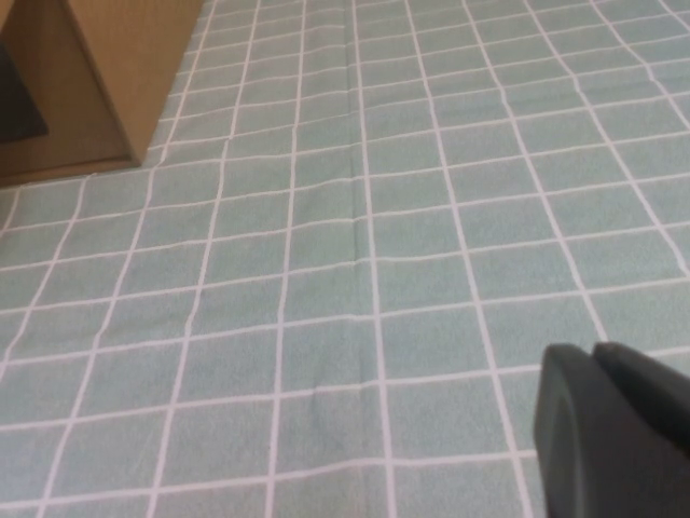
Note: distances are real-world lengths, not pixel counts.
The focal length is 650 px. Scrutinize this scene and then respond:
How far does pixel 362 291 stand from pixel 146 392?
0.114m

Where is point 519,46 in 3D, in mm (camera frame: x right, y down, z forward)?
(137, -165, 493)

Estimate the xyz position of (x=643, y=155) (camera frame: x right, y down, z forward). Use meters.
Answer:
(0.173, -0.062, 0.370)

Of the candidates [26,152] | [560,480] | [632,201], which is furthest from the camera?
[26,152]

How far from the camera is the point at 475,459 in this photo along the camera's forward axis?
250 millimetres

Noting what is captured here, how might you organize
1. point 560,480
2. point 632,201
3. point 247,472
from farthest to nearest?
point 632,201
point 247,472
point 560,480

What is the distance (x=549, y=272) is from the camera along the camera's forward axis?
1.036ft

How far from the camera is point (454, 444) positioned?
0.256 metres

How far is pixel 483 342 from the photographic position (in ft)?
0.954

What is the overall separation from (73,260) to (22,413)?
109 mm

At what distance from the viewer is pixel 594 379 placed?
96 millimetres

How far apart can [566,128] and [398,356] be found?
0.202 metres

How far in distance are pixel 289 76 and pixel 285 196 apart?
163 mm

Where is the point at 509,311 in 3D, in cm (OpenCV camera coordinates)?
(8.0, 2.1, 30.2)

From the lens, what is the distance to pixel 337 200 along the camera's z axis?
387 millimetres

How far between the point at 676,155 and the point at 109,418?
0.326 metres

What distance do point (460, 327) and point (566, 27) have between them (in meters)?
0.317

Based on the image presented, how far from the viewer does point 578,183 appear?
1.187ft

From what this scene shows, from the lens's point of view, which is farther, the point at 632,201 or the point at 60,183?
the point at 60,183

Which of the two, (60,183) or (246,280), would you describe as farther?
(60,183)

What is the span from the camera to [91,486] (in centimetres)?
27.1

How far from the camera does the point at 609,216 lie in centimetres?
33.8

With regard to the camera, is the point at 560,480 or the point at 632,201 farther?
the point at 632,201
